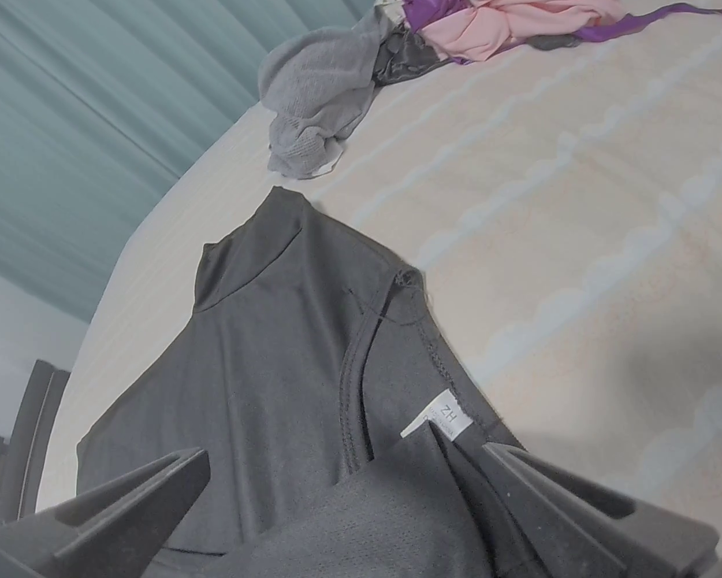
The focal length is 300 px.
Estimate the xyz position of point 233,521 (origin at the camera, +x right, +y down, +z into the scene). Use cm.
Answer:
(-7.8, 14.5, 14.7)

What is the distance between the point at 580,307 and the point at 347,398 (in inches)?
4.86

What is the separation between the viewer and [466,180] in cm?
19.8

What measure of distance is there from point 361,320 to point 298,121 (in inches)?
9.43

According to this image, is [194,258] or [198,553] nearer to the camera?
[198,553]

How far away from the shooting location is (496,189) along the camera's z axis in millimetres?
180

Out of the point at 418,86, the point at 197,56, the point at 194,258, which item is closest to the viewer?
the point at 418,86

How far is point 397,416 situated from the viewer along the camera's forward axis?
14.0cm

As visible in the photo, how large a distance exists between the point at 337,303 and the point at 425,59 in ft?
1.163

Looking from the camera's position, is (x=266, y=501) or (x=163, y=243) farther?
(x=163, y=243)

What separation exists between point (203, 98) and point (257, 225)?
138.5cm

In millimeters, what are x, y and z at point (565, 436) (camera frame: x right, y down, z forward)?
(82, 56, 98)

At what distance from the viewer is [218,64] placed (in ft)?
3.577

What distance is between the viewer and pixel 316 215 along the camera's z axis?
0.808 feet

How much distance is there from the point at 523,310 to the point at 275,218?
8.82 inches

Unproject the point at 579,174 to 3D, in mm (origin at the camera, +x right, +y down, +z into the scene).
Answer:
(130, -68, 151)

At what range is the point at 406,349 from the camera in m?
0.156

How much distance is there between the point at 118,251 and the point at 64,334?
3.142ft

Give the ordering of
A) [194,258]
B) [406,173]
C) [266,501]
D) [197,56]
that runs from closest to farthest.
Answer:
[266,501] < [406,173] < [194,258] < [197,56]

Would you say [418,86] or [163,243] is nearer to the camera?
[418,86]

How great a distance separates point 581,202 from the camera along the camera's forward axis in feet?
0.470

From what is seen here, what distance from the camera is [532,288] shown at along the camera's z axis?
138mm

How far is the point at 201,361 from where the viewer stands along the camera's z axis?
252 millimetres
